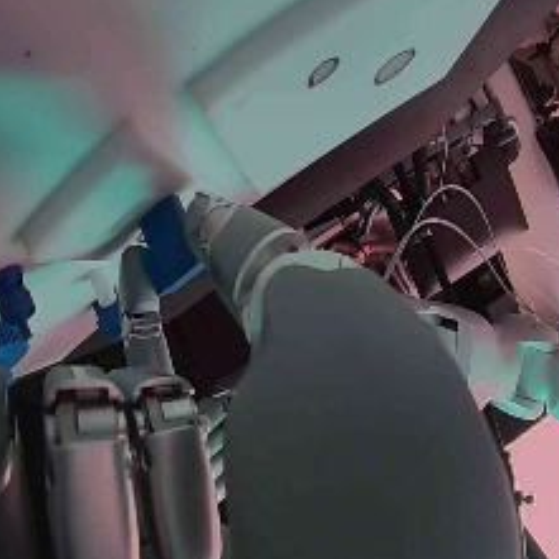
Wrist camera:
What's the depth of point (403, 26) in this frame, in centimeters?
11.3 cm
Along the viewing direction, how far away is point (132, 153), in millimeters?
89 mm
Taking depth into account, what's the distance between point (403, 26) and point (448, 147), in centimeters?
131.5 cm
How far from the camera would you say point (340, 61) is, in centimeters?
11.3 cm
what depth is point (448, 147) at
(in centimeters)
122.8 cm
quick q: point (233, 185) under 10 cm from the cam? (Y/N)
N
